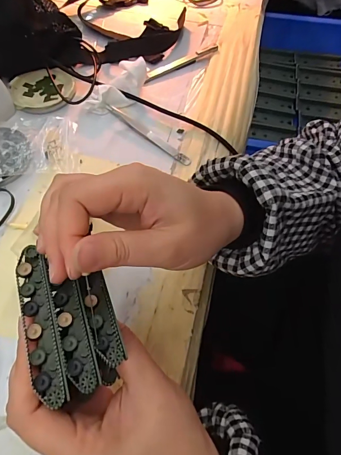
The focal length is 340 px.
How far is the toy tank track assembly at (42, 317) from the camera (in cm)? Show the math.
Edge pixels: (29, 245), (54, 409)
Actual span across the view ~ 9.5 cm
Span in the image = sqrt((54 - 29)**2 + (409 - 245)**2) = 166 px
Depth = focal length * actual span / span in the image = 340 * 9.5 / 166 = 19.5 cm
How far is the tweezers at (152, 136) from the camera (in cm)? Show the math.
Edge pixels: (106, 104), (188, 165)
Actual span across the view ~ 11.7 cm
Span in the image = sqrt((188 - 106)**2 + (165 - 104)**2) = 102 px
Depth = focal length * actual span / span in the image = 340 * 11.7 / 102 = 39.0 cm
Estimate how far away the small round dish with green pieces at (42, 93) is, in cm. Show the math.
Edge pixels: (12, 99), (75, 82)
Actual span across the view ~ 8.3 cm
Span in the image = sqrt((75 - 12)**2 + (99 - 82)**2) = 65 px
Depth = focal length * actual span / span in the image = 340 * 8.3 / 65 = 43.4 cm
